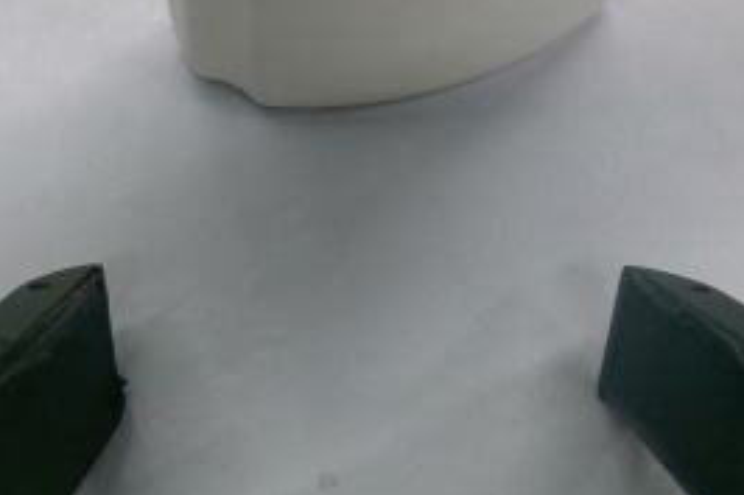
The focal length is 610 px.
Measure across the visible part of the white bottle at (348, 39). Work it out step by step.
Real span ≈ 7.9 cm
Edge pixels: (183, 39), (552, 39)
Span in pixels = 552 − 183 = 369 px
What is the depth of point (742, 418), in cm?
6.6
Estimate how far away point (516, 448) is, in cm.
9.9
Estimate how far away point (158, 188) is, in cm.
11.8
